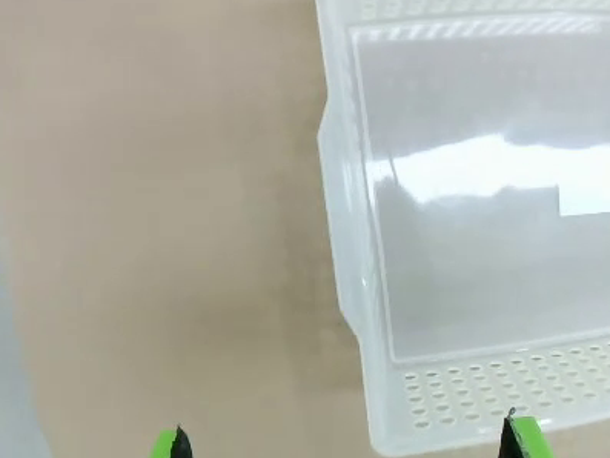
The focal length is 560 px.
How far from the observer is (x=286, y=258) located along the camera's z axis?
300 mm

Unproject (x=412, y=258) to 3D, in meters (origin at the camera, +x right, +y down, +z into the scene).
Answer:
(0.058, 0.016, 0.294)

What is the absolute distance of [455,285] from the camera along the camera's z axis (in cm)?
29.4

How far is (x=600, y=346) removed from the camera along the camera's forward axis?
0.283m

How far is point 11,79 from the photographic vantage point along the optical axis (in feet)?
0.981

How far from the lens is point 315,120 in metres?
0.289

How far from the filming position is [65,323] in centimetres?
31.5

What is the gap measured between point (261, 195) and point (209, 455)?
0.161 m

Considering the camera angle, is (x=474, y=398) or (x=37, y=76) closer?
(x=474, y=398)

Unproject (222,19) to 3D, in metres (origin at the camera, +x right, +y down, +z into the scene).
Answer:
(-0.045, -0.114, 0.287)

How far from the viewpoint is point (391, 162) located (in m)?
0.289

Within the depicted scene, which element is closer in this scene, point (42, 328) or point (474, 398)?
point (474, 398)

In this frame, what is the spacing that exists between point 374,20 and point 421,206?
0.101 meters

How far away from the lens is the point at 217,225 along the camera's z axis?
30.0 cm

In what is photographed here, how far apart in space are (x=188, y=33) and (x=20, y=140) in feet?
0.392

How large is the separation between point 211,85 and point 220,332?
0.137 metres

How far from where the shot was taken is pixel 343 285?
22.3cm

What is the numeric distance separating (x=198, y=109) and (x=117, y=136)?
1.94 inches

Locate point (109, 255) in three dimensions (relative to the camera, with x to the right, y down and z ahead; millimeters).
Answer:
(-112, 14, 307)

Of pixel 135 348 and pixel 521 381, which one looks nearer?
pixel 521 381

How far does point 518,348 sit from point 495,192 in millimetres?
90
